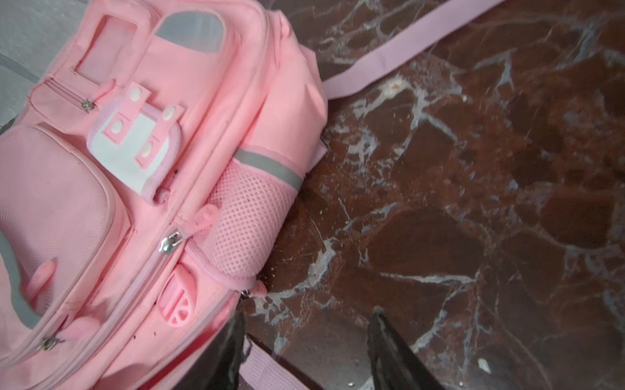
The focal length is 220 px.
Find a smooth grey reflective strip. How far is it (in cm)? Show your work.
Location: (259, 161)
Edge pixels: (237, 151), (301, 183)
Apparent size = √((301 - 237)² + (183 - 151)²) = 72 px
Actual size ≈ 5.1 cm
Distance from the camera = focal length × actual size / apparent size = 220 × 5.1 / 72 = 15.6 cm
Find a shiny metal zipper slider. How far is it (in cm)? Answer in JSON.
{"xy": [174, 239], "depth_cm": 15.3}
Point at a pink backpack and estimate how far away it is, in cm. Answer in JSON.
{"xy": [161, 147], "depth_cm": 15.6}
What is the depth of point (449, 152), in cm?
16.7
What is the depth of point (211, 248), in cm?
14.9
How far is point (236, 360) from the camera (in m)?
0.08
